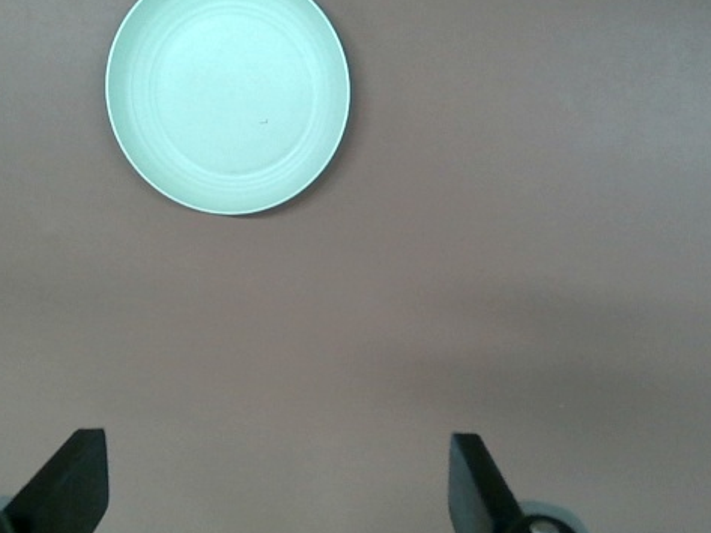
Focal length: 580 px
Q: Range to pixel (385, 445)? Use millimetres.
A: Roughly 636 mm
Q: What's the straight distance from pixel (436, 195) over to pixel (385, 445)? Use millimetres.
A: Roughly 272 mm
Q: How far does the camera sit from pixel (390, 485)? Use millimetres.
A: Roughly 647 mm
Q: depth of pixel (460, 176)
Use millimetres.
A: Roughly 570 mm
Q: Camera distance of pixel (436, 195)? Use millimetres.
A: Roughly 574 mm
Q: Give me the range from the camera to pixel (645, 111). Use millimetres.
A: Roughly 557 mm
